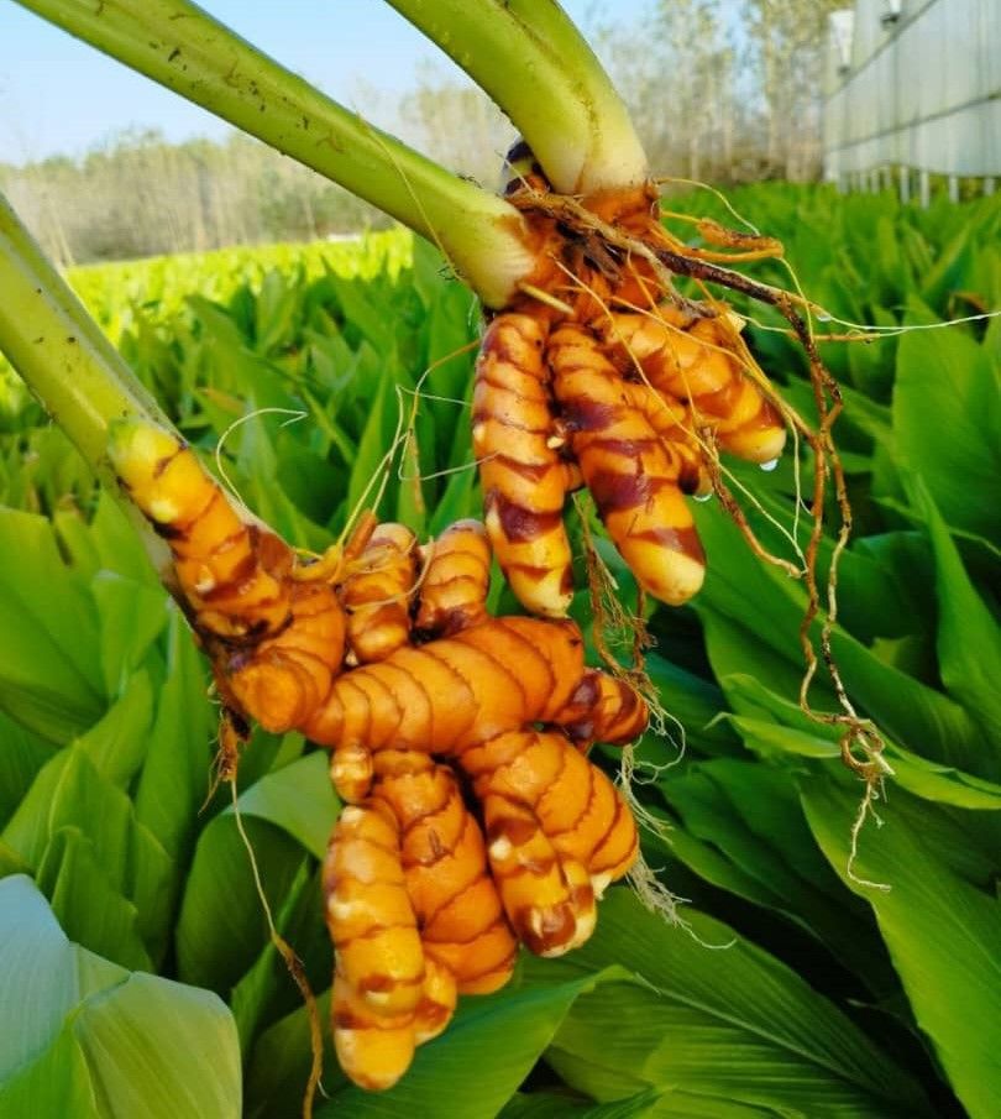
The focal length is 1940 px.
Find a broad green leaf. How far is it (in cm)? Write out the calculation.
Position in the image: (477, 1054)
Edge pixels: (316, 1118), (620, 970)
Apparent span = sqrt((620 - 316)^2 + (1118 - 970)^2) = 338 px
True span ≈ 11.4 cm
Depth = focal length * true span / apparent span = 1940 * 11.4 / 338 = 65.4 cm
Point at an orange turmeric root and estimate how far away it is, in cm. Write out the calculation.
Position in the image: (409, 747)
Edge pixels: (157, 430), (548, 955)
Apparent span = sqrt((548 - 157)^2 + (955 - 430)^2) = 655 px
True span ≈ 18.1 cm
Depth = focal length * true span / apparent span = 1940 * 18.1 / 655 = 53.6 cm
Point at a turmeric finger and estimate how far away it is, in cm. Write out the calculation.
Position in the image: (520, 465)
Edge pixels: (503, 314), (540, 613)
Apparent span = sqrt((540 - 503)^2 + (613 - 314)^2) = 301 px
True span ≈ 8.5 cm
Depth = focal length * true span / apparent span = 1940 * 8.5 / 301 = 54.8 cm
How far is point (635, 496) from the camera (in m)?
0.54
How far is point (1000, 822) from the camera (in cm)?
85.3
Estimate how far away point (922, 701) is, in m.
0.87
